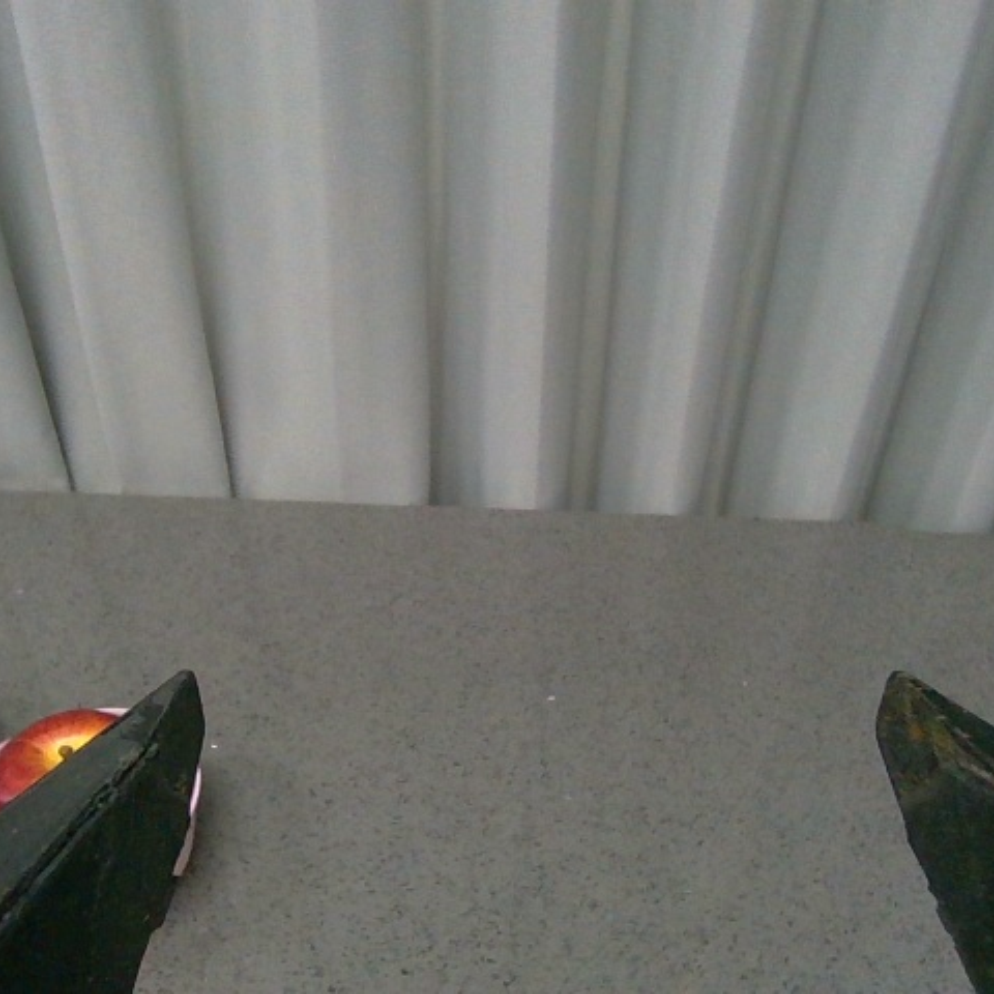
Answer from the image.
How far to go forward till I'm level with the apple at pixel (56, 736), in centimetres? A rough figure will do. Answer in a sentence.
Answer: The remaining forward travel before the fingers are even with the apple at pixel (56, 736) is 20 cm.
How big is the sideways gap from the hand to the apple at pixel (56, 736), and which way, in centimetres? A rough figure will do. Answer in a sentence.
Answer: Lining my fingers up with the apple at pixel (56, 736) takes a sideways move of 20 cm left.
